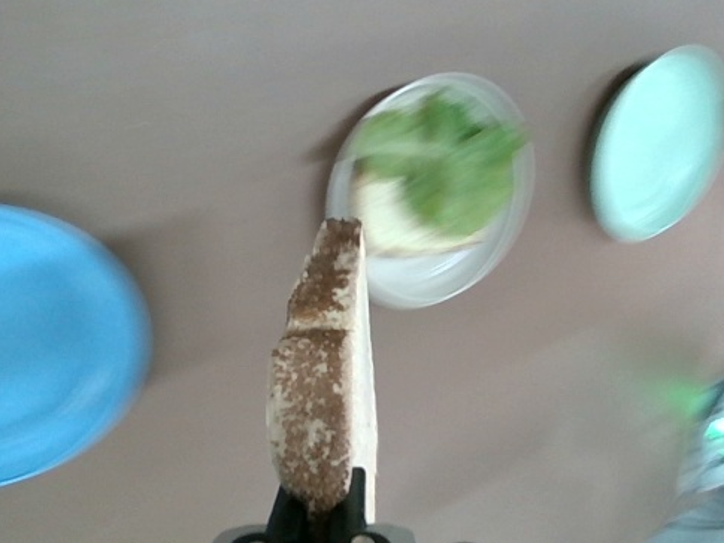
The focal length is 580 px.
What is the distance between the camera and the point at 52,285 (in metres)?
0.390

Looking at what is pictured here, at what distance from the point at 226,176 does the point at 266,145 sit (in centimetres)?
3.9

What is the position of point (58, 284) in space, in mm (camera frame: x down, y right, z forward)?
(9, -206, 391)

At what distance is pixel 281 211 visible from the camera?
1.523ft

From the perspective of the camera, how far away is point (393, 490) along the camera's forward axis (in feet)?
2.045

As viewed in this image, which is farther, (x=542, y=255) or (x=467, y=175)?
(x=542, y=255)

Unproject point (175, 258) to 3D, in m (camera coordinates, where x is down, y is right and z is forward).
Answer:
(-0.009, -0.140, 0.434)

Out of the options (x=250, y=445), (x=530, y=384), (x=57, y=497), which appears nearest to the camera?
(x=57, y=497)

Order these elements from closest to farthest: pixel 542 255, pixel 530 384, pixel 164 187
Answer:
pixel 164 187, pixel 542 255, pixel 530 384

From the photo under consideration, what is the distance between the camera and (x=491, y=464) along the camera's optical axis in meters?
0.692

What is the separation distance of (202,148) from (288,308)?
29.5cm

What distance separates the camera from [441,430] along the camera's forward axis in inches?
24.83

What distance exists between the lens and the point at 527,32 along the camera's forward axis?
0.528m

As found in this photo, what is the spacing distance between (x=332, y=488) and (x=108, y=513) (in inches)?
16.41

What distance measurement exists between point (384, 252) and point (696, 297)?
53.4cm

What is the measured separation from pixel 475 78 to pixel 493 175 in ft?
0.295

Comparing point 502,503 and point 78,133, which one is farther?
point 502,503

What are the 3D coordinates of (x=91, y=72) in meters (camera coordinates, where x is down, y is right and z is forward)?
(-0.128, -0.174, 0.373)

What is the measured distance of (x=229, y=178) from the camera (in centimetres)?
43.6

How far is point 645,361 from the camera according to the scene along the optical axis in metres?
0.786

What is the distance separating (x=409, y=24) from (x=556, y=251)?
0.298m

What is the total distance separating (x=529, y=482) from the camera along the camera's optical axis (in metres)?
0.741

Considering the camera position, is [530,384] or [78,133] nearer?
[78,133]
